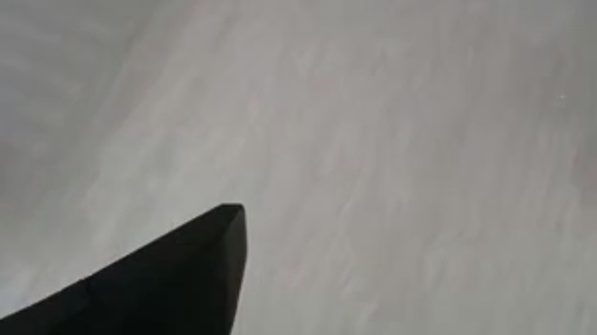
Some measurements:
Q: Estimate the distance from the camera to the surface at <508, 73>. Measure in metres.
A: 0.386 meters
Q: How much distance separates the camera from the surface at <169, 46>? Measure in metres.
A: 0.351 meters
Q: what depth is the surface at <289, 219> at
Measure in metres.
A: 0.334 meters
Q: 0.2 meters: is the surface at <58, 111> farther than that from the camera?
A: Yes
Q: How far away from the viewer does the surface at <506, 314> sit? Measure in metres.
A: 0.340 meters
